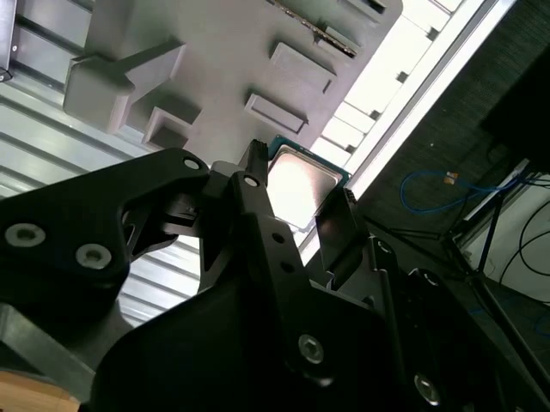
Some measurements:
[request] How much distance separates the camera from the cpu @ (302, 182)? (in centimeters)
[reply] I'd say 14.8cm.
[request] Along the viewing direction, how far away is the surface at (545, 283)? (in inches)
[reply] The surface at (545, 283) sits about 55.5in away.
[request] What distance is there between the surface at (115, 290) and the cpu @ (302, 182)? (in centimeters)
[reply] Around 9.7cm.
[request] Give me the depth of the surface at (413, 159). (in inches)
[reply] Maybe 50.1in.
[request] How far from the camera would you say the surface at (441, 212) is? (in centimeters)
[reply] 138.8cm.
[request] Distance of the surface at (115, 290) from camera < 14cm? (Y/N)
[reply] Y
